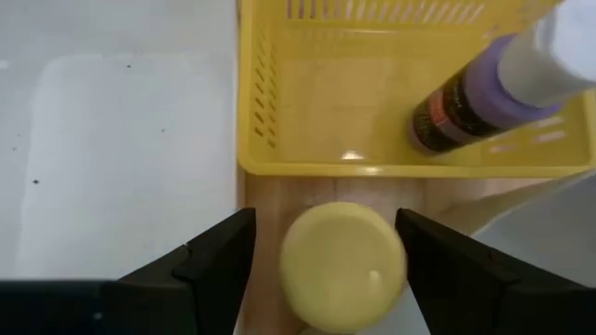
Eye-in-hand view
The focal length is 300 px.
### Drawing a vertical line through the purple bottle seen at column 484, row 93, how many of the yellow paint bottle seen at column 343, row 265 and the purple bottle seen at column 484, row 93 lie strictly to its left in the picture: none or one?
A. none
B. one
B.

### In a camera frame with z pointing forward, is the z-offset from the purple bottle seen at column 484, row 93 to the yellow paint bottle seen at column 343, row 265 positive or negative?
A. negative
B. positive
A.

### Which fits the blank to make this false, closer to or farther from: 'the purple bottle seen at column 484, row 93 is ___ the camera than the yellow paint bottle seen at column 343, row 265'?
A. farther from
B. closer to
B.

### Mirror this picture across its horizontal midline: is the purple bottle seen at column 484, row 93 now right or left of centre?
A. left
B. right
B.

